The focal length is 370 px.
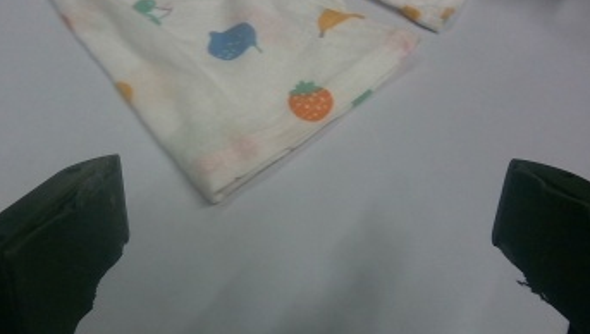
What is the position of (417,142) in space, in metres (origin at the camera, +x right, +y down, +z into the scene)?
(0.061, -0.013, 0.190)

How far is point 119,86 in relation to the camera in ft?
0.578

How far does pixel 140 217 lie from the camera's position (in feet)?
0.468

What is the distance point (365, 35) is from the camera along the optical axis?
225 millimetres

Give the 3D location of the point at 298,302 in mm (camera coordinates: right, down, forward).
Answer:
(1, 49, 136)

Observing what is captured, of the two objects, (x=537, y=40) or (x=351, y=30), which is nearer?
(x=351, y=30)

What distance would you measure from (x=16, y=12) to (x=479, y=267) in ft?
0.866

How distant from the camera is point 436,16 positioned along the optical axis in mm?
263

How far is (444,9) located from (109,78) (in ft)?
0.754

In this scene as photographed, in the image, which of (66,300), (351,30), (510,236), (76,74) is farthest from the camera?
(351,30)

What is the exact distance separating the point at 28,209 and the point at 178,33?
0.536 ft

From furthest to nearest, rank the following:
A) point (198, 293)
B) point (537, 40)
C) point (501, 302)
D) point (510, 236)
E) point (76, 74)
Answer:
1. point (537, 40)
2. point (76, 74)
3. point (501, 302)
4. point (198, 293)
5. point (510, 236)

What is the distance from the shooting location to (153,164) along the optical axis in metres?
0.157

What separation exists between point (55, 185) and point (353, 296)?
0.354 ft

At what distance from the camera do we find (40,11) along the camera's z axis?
0.649 feet

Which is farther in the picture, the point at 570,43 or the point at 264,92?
the point at 570,43

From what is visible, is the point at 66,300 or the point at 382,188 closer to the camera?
the point at 66,300

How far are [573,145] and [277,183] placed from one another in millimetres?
169

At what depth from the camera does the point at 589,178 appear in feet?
0.655

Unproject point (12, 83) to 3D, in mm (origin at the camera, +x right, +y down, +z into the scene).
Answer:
(-133, -39, 167)

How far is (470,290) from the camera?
0.498ft

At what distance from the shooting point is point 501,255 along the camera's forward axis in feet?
0.536

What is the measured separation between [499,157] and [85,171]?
0.627 feet
